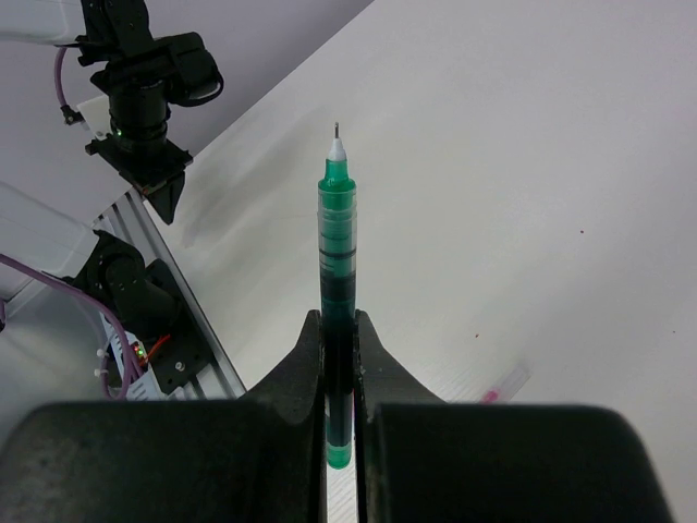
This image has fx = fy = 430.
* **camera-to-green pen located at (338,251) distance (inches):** 4.3
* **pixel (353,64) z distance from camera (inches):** 25.9
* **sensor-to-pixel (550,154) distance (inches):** 17.5
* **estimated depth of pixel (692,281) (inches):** 13.2
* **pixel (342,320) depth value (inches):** 4.8
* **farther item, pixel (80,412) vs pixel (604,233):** pixel (604,233)
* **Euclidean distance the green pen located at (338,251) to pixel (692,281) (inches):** 14.1
